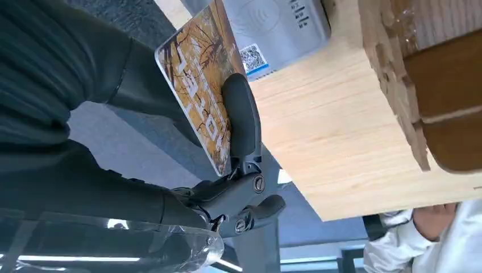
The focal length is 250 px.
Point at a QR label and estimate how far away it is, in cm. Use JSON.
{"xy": [255, 62], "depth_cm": 21.1}
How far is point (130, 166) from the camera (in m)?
1.941
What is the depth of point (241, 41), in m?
0.197
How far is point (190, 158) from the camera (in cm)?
181.6
